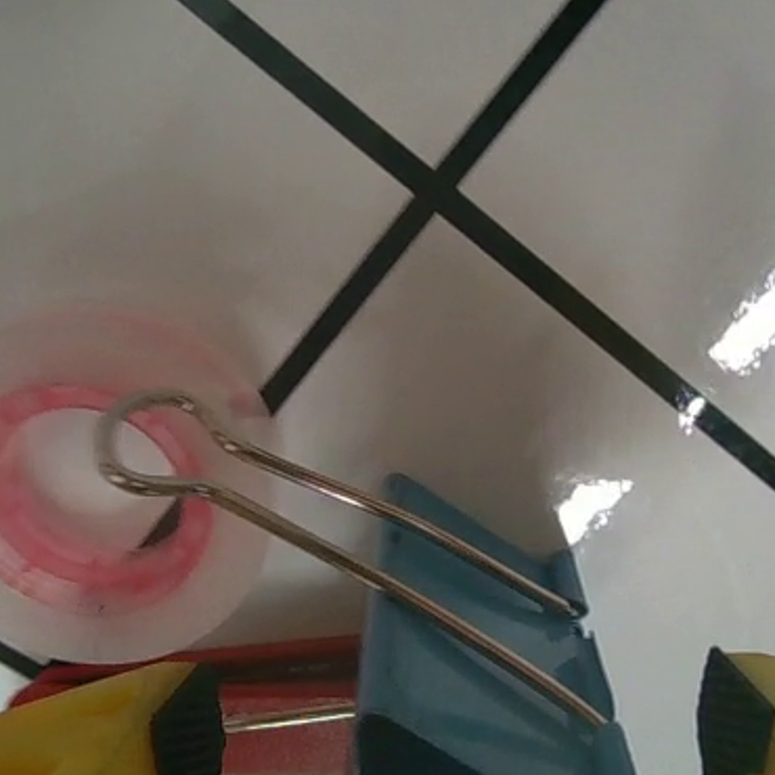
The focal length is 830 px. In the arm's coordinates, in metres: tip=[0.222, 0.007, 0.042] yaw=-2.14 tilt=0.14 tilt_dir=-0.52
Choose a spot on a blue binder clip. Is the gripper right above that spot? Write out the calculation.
Blue binder clip: at (484, 725)
Going straight down, the gripper lands at: (459, 701)
Error right in the picture: about 0.002 m
Error up in the picture: about -0.003 m
Picture right, in the arm's axes = (cos(yaw), sin(yaw)) = (cos(-2.14), sin(-2.14)) = (-0.539, -0.842)
Picture up, in the arm's axes = (-sin(yaw), cos(yaw)) = (0.842, -0.539)
Move = error right * picture right + error up * picture up = 0.002 * (-0.539, -0.842) + (-0.003) * (0.842, -0.539) = (-0.004, 0.000) m
New position = tip + move = (0.222, 0.007) + (-0.004, 0.000) = (0.218, 0.007) m
Length of the move = sqrt((-0.004)^2 + 0.000^2) = 0.004 m
Lined up (within 0.02 m)? 0.004 < 0.02, so yes
